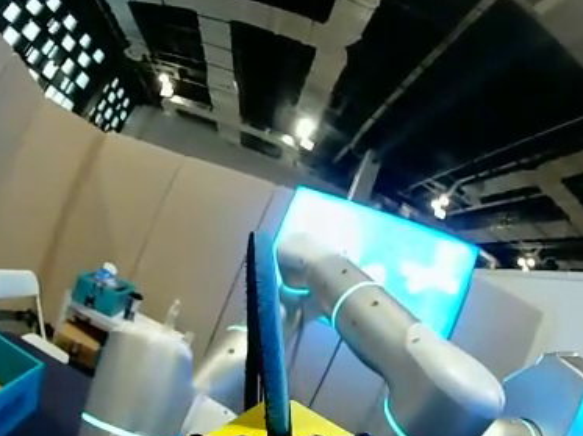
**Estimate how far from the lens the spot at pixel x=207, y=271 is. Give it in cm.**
Roughly 225.5 cm

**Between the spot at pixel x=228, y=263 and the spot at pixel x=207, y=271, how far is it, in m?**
Roughly 0.170 m

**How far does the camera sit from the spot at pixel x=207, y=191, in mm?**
Roughly 2385 mm

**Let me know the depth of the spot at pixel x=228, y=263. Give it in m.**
Roughly 2.255 m

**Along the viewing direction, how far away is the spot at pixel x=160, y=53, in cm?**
Roughly 589.5 cm

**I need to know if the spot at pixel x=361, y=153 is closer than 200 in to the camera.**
No

